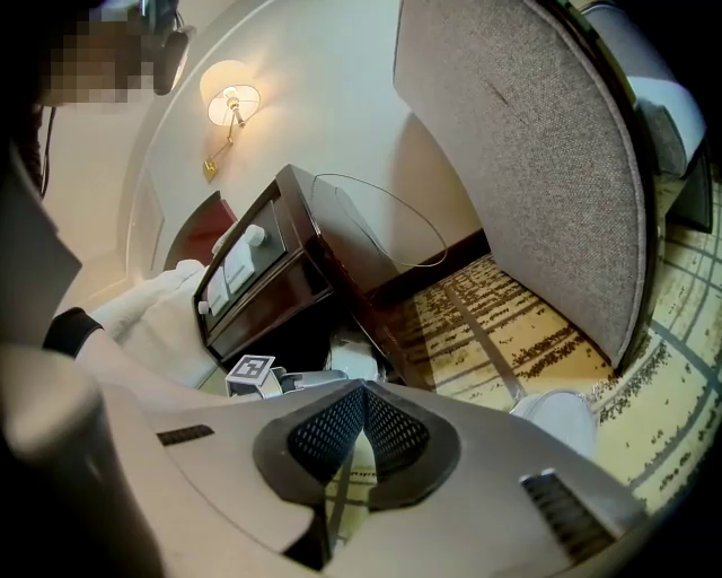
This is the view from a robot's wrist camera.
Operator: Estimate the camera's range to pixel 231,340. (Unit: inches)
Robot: From where the picture was taken, pixel 231,340 is about 13.2 in away.
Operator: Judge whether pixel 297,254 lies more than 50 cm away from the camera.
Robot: No
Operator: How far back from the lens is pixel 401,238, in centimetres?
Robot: Pixel 401,238 lies at roughly 68.1 cm from the camera.
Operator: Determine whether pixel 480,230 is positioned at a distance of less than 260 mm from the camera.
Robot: No
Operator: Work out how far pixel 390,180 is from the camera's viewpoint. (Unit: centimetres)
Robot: Measured from the camera, pixel 390,180 is 59.3 cm away.
